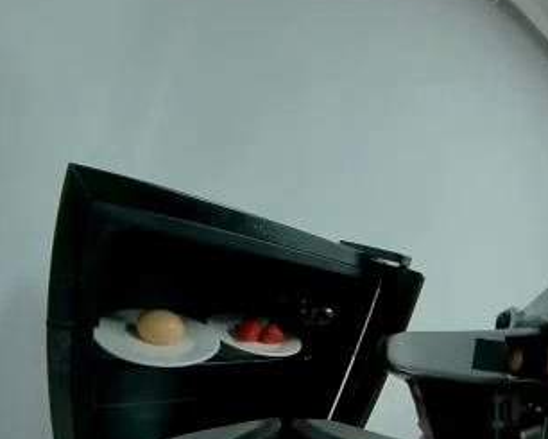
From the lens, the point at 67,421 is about 14.8 cm away.
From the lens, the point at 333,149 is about 98.9 cm away.
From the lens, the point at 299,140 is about 96.9 cm away.
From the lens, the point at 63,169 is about 66.5 cm away.
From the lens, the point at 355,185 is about 100.1 cm away.
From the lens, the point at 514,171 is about 115.5 cm away.
